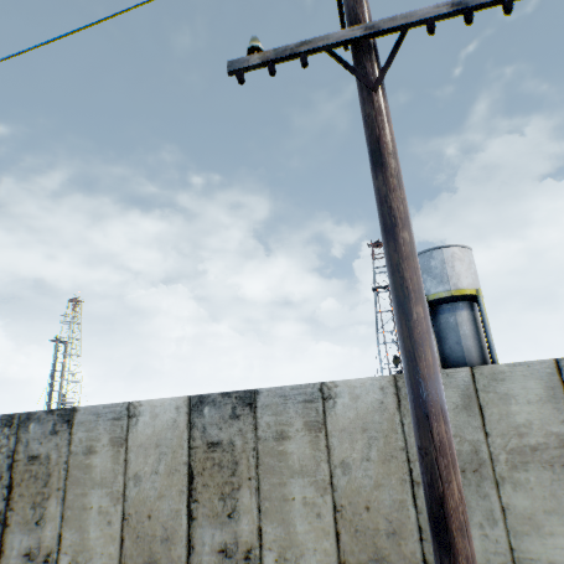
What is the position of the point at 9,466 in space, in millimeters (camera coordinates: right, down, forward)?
(-5213, 3545, 7937)

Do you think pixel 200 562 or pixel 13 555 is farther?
pixel 13 555

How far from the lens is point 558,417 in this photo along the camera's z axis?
18.6 feet

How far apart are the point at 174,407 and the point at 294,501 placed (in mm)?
2676

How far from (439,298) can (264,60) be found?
22603 mm

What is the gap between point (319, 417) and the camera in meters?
6.60

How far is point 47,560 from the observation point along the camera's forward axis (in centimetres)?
716

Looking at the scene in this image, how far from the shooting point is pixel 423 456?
2.20 m

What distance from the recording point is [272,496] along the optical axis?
644 centimetres

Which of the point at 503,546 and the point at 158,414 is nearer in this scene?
the point at 503,546

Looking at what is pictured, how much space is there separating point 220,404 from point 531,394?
199 inches

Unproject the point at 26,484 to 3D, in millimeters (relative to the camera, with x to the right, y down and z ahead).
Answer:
(-4754, 3779, 7723)

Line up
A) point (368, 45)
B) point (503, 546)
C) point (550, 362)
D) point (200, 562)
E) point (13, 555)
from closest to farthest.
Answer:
point (368, 45) < point (503, 546) < point (550, 362) < point (200, 562) < point (13, 555)

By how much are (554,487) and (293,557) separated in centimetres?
394

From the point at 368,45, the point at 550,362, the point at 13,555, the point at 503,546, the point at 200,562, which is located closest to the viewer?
the point at 368,45

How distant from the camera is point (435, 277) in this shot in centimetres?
2391

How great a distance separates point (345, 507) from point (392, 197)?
17.4 ft

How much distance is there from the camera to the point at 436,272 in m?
24.0

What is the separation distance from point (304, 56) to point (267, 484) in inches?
241

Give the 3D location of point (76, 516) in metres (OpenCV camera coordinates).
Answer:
(-3.62, 4.14, 7.26)

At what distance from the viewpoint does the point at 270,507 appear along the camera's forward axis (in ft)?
21.0

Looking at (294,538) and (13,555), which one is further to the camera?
(13,555)

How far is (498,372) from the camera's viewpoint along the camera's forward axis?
6.05m
